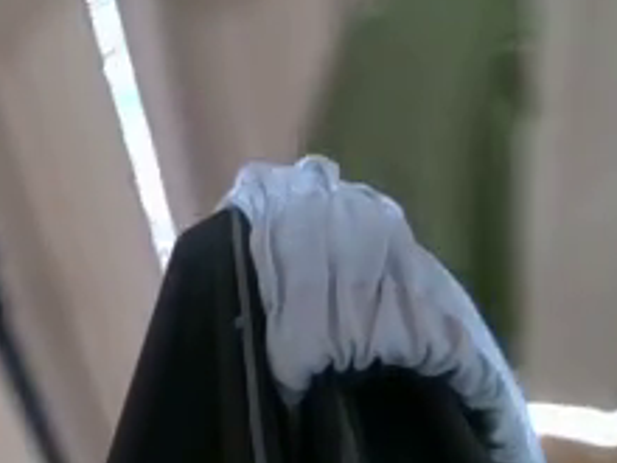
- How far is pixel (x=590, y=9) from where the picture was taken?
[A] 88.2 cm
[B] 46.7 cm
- A
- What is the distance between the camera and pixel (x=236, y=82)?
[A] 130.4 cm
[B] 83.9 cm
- B
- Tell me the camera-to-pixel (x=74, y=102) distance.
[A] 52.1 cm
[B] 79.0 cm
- B
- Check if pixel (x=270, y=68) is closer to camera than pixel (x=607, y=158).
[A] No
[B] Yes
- B
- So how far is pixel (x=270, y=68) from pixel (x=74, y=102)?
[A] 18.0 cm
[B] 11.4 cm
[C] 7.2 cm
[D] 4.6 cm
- A
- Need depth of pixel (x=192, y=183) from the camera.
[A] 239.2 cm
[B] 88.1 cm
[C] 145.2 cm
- B
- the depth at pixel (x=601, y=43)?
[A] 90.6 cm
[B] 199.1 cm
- A
